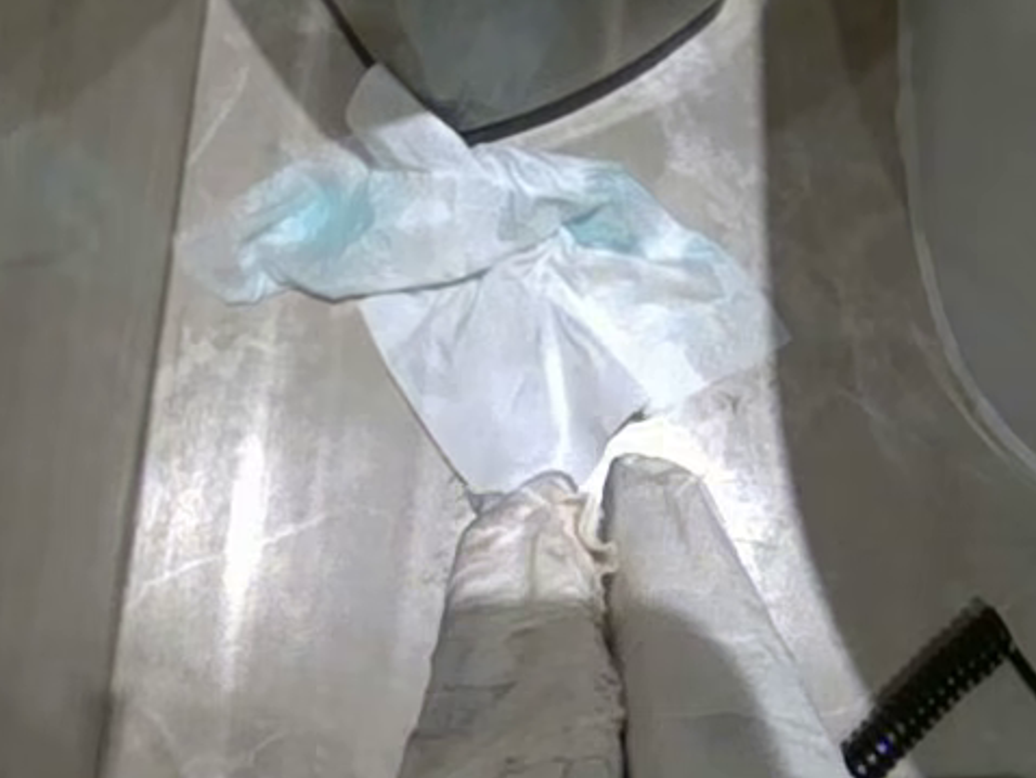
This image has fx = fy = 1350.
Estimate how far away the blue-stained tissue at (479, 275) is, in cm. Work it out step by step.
Actual span ≈ 20.3 cm
Edges: (322, 154), (658, 413)
Span in pixels = √((658 - 322)² + (413 - 154)²) = 424 px
Depth = focal length · actual span / span in pixels = 1350 · 20.3 / 424 = 64.6 cm
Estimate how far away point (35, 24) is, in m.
0.468
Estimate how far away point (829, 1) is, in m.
0.669
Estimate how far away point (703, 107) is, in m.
0.661
